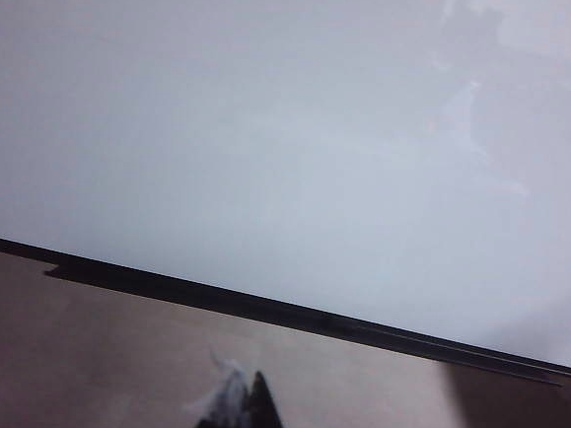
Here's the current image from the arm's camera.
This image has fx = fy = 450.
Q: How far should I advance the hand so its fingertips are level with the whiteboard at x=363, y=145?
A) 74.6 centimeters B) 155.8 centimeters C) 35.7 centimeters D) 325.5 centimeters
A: C
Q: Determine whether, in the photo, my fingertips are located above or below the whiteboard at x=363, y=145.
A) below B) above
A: A
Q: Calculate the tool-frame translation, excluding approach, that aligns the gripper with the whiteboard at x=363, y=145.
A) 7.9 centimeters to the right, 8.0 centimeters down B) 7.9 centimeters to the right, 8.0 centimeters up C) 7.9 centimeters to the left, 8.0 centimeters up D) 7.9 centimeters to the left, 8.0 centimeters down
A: A
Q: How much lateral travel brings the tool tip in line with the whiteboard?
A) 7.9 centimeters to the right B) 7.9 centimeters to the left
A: A
